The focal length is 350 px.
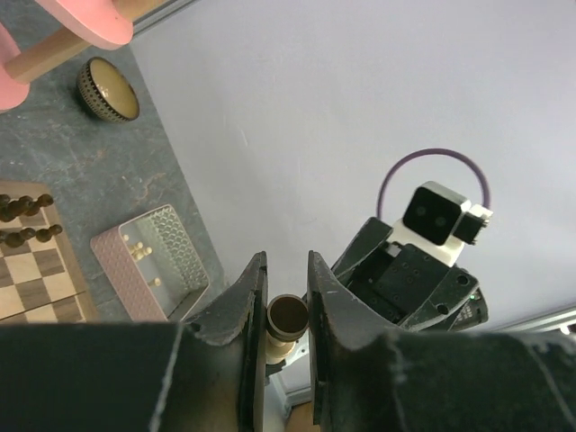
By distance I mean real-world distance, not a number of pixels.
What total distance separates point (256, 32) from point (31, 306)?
0.730 m

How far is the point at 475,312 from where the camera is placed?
326 mm

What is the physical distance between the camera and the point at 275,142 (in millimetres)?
845

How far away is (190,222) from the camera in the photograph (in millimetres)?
800

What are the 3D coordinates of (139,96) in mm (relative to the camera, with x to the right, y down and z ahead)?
(-350, -272, 792)

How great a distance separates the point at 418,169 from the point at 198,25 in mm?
630

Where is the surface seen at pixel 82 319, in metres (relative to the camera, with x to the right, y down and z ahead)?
(-0.244, 0.119, 0.404)

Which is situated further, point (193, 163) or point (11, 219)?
point (193, 163)

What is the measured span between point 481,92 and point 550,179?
0.789 ft

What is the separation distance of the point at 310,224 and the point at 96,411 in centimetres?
82.7

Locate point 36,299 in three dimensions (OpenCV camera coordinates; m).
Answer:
(-0.267, 0.086, 0.362)

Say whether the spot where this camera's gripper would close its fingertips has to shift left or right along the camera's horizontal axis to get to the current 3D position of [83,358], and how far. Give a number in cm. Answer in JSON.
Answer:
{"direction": "left", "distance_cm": 1.7}

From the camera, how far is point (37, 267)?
1.237 ft

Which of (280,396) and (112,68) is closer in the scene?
(112,68)

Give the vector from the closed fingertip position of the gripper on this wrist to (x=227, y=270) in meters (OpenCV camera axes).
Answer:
(-0.166, 0.117, 0.749)

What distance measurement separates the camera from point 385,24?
2.558ft

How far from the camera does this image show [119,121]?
0.596 m

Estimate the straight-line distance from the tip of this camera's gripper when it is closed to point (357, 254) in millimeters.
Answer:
128

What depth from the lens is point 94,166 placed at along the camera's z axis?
0.564 metres

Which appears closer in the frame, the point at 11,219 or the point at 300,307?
the point at 300,307

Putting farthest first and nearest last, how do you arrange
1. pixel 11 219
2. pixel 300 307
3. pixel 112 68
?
1. pixel 112 68
2. pixel 11 219
3. pixel 300 307

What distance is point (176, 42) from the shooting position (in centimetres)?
86.3

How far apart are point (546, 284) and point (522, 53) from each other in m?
0.507

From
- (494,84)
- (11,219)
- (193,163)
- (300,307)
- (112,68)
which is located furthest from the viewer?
(193,163)

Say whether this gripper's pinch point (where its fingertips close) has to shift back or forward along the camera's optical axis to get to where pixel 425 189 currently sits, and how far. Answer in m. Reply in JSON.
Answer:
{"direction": "forward", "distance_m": 0.136}

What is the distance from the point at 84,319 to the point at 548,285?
0.893 metres

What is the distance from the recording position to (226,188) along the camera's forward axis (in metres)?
0.873
